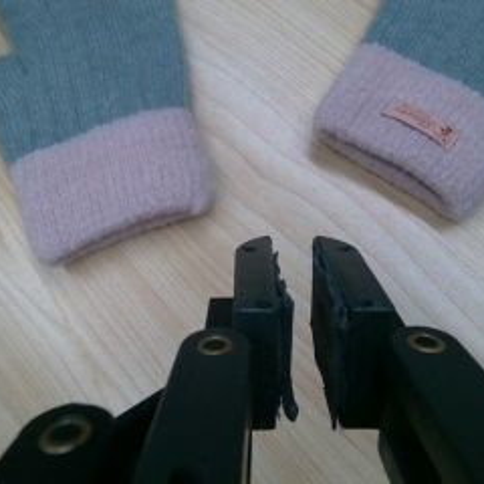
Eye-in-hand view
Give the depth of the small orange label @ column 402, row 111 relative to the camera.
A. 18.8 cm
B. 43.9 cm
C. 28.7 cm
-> A
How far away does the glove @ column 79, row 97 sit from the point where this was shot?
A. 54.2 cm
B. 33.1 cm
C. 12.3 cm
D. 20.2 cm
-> D
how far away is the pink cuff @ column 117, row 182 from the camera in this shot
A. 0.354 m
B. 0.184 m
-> B
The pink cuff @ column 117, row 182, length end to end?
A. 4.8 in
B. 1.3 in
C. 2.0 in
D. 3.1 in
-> D
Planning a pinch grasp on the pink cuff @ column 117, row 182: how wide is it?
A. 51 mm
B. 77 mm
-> A
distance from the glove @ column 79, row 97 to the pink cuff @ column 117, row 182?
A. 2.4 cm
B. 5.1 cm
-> B
